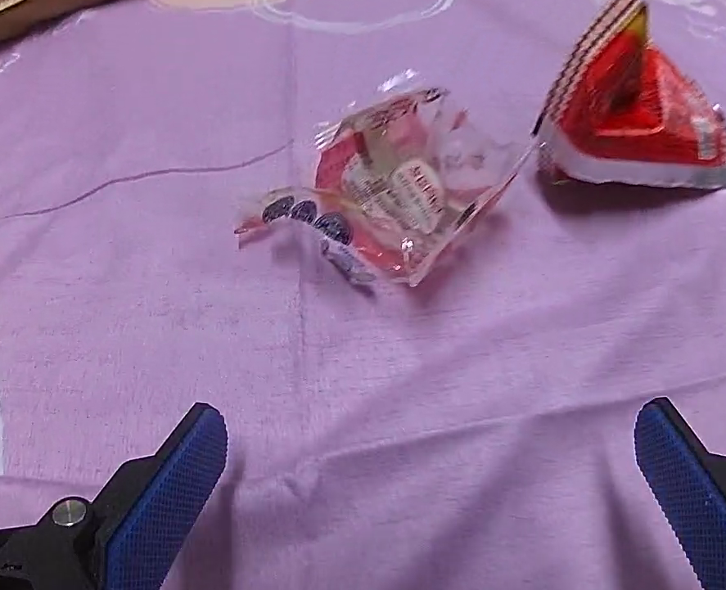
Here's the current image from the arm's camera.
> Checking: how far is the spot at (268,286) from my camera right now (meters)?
In camera coordinates, the spot at (268,286) has a depth of 0.168 m.
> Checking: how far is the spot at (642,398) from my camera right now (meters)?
In camera coordinates, the spot at (642,398) has a depth of 0.140 m.
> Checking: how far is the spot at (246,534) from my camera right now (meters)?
In camera coordinates, the spot at (246,534) has a depth of 0.121 m.
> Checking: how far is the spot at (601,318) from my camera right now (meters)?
In camera coordinates, the spot at (601,318) has a depth of 0.158 m.
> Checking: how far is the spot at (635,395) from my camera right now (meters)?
In camera coordinates, the spot at (635,395) has a depth of 0.141 m.
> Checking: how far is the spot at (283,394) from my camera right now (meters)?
In camera coordinates, the spot at (283,394) has a depth of 0.146 m.
